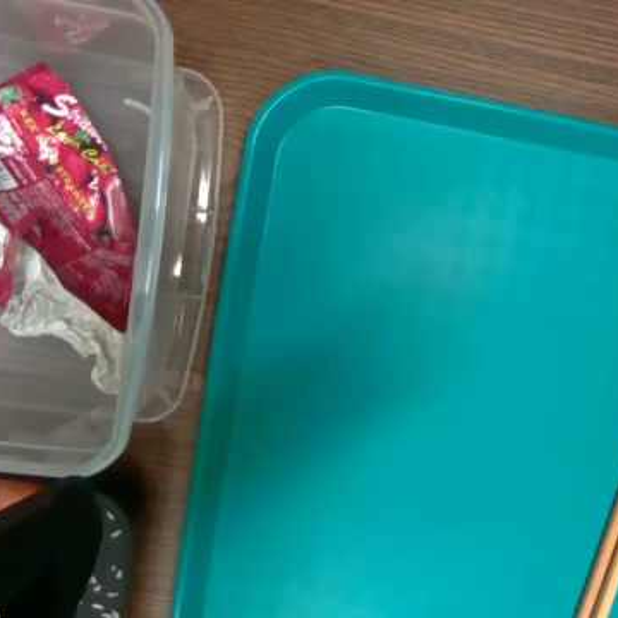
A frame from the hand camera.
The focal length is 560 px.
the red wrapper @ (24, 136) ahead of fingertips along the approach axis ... 209 millimetres
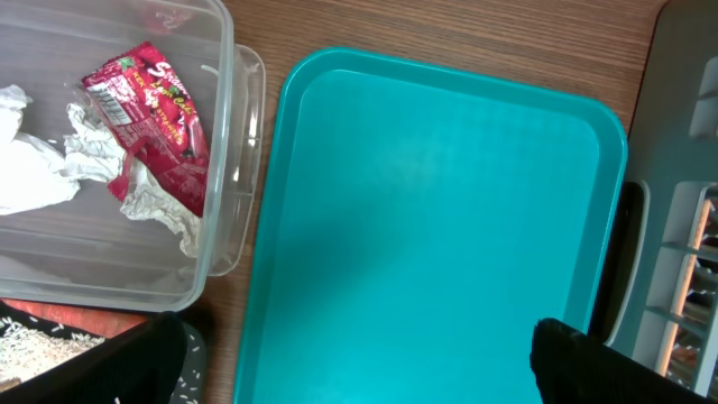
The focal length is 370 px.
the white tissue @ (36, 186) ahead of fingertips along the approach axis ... 183 millimetres
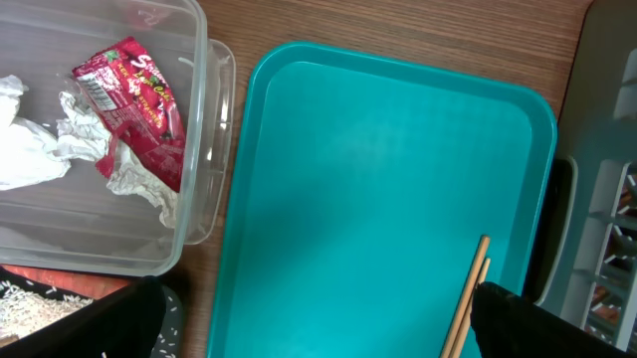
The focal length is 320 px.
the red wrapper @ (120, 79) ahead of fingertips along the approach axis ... 209 millimetres
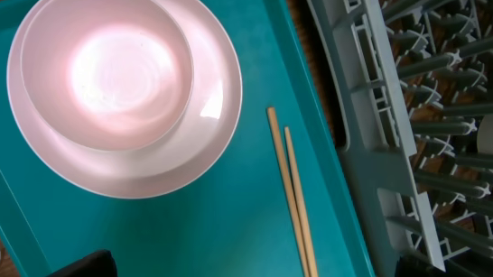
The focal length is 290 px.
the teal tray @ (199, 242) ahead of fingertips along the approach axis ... 151 millimetres
